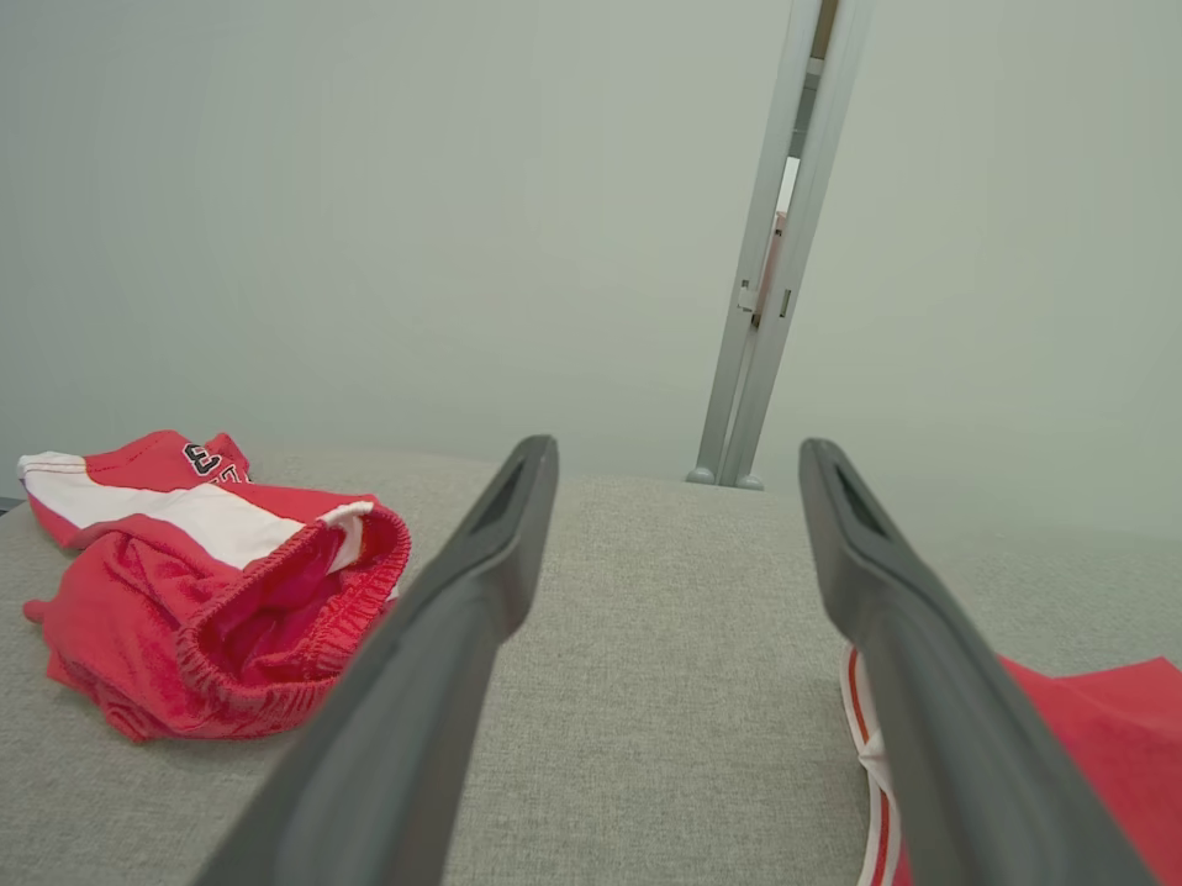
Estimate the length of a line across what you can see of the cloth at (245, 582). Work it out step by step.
True size ≈ 14.4 cm
Opposite edges: (60, 589), (399, 577)
Size in the image = √((399 - 60)² + (589 - 577)²) = 339 px
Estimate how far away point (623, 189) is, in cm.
70.4
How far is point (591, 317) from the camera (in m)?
0.76
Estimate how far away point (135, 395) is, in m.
0.75
